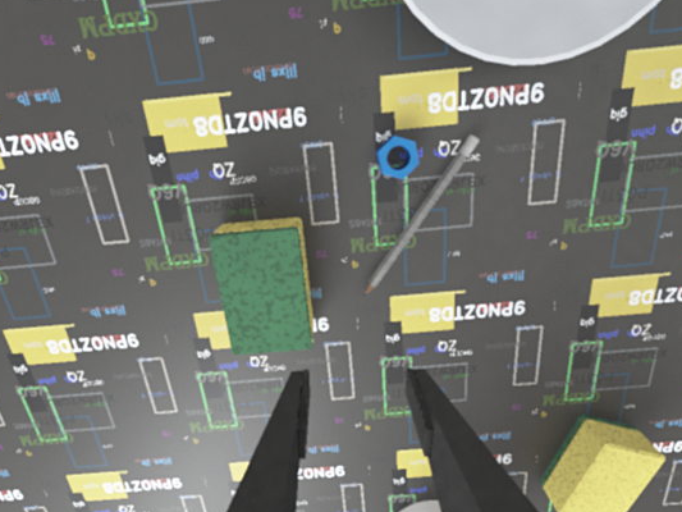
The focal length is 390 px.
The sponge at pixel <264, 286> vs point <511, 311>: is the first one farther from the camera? No
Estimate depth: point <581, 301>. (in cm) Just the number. 32.6
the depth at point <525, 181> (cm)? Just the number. 29.4
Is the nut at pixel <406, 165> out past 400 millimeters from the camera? No
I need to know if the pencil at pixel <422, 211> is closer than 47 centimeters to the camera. Yes
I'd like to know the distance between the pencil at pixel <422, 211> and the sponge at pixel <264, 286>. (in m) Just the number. 0.127
